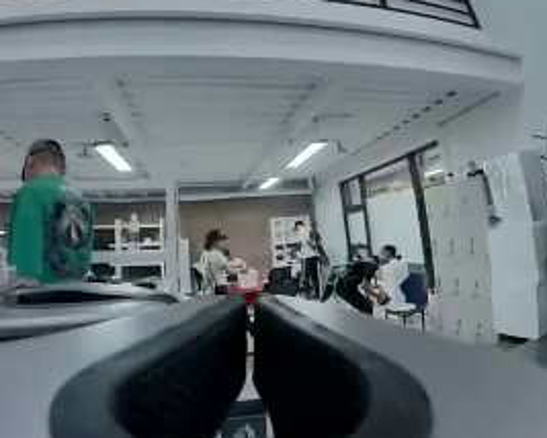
Camera distance of the spot at pixel (248, 50)? Answer in a sentence. The photo places the spot at pixel (248, 50) at a depth of 1.79 meters.
So how far is the spot at pixel (11, 52) from the spot at pixel (500, 265)? Answer in a sentence. A string stretched from the spot at pixel (11, 52) to the spot at pixel (500, 265) would measure 4.25 meters.
Is the distance from the camera to the spot at pixel (537, 252) smaller than the distance from the camera to the spot at pixel (500, 265)? yes
Which is at a greater distance from the camera, the spot at pixel (490, 64) or the spot at pixel (11, 52)? Answer in a sentence. Checking the spot at pixel (490, 64) against the spot at pixel (11, 52), the farther from the camera turns out to be the spot at pixel (490, 64).
Tell me the distance between the spot at pixel (490, 64) and the spot at pixel (537, 252). Answer in a sentence. Taking depth into account, the spot at pixel (490, 64) and the spot at pixel (537, 252) are 1.74 meters apart.
Compute the depth of the spot at pixel (3, 74) in camera coordinates. Answer in a sentence. The spot at pixel (3, 74) is at a depth of 1.54 meters.
Guess how far the spot at pixel (64, 23) is from the lens. Answer in a sentence. From the lens, the spot at pixel (64, 23) is about 1.51 meters away.
Distance of the spot at pixel (64, 23) relative to the spot at pixel (3, 74)? Answer in a sentence. The spot at pixel (3, 74) and the spot at pixel (64, 23) are 0.59 meters apart.
